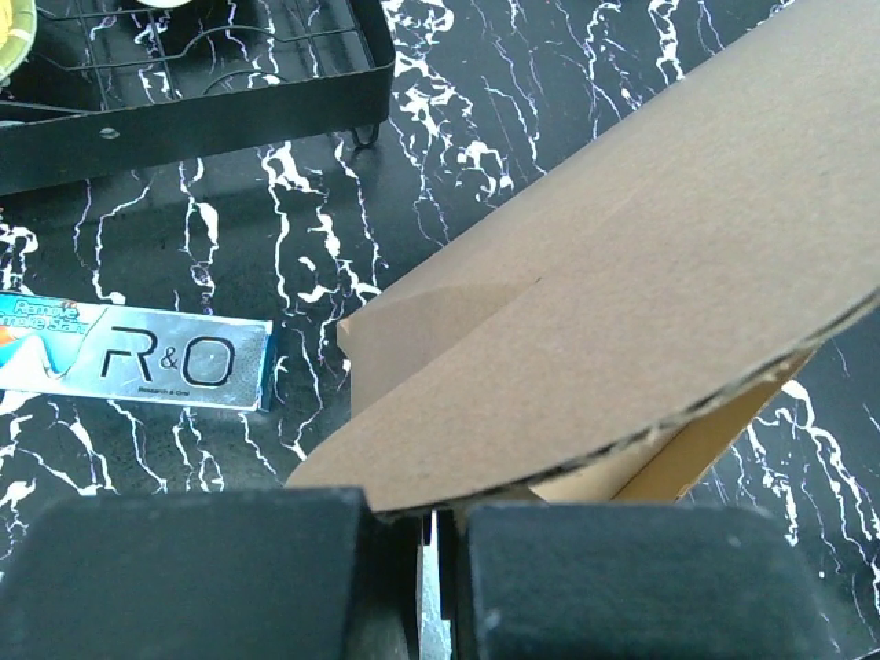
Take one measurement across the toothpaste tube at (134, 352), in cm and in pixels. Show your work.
Physical span ≈ 4.5 cm
Edges: (130, 398), (138, 308)
Span in the image = sqrt((138 - 130)^2 + (398 - 308)^2) = 90 px
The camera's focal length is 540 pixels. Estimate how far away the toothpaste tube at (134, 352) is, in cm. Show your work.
Depth = focal length * physical span / span in the image = 540 * 4.5 / 90 = 27.0 cm
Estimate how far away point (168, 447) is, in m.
0.291
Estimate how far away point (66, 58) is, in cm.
33.0
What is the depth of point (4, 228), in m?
0.300
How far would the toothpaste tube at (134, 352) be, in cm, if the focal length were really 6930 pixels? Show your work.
Depth = focal length * physical span / span in the image = 6930 * 4.5 / 90 = 346.5 cm
